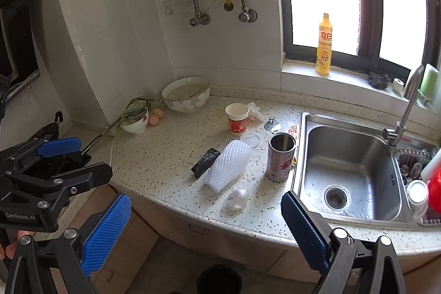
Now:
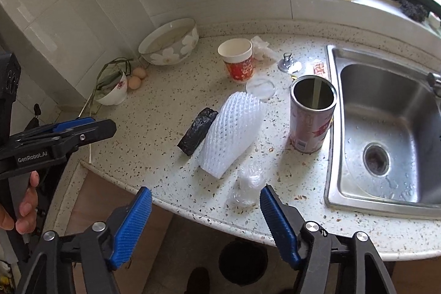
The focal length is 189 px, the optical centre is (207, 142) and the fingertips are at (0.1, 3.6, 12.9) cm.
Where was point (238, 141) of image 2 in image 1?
[233, 169]
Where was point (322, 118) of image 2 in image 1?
[286, 157]
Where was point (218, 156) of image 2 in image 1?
[220, 177]
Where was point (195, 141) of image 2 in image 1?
[203, 168]
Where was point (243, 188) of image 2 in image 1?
[234, 197]
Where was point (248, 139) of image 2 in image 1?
[239, 170]
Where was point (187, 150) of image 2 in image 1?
[196, 174]
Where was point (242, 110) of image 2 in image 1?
[238, 150]
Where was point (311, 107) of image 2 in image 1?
[280, 150]
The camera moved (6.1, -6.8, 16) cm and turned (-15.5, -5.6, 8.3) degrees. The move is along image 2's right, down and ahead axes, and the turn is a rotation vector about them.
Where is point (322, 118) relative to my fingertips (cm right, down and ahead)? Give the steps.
In image 1: (286, 157)
Lens distortion: too large to triangulate
Depth by eye ≈ 20.0 cm
Right of the camera ≈ 14.2 cm
Down from the camera ≈ -2.9 cm
From the fingertips = (right, down, depth) - fingertips = (14.2, -2.9, 20.0) - (0.1, 3.6, 12.9) = (14.1, -6.5, 7.1) cm
Between the fingers? no
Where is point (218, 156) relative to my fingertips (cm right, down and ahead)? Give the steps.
In image 1: (220, 177)
Lens distortion: small
Corrected for the turn = (220, 177) rotated by (15.5, 5.6, -8.3) degrees = (240, 122)
Disparity in y = 122 - 156 = -34 px
Pixels from centre = 122 - 142 = -20 px
Depth = (focal length · move down - pixels from centre · move ahead) / disparity = (189 · (-6.8) - (-20) · 16) / (-34) = (-1285.2 - (-320)) / (-34) = -965.2 / (-34) = 28.4 cm
Right of the camera = (x - centre x) · depth / focal length = (218 - 207) · 28.4 / 189 = 1.7 cm
Down from the camera = (y - centre y) · depth / focal length = (156 - 142) · 28.4 / 189 = 2.1 cm
From the fingertips = (right, down, depth) - fingertips = (1.7, 2.1, 28.4) - (0.1, 3.6, 12.9) = (1.6, -1.5, 15.5) cm
Between the fingers? no
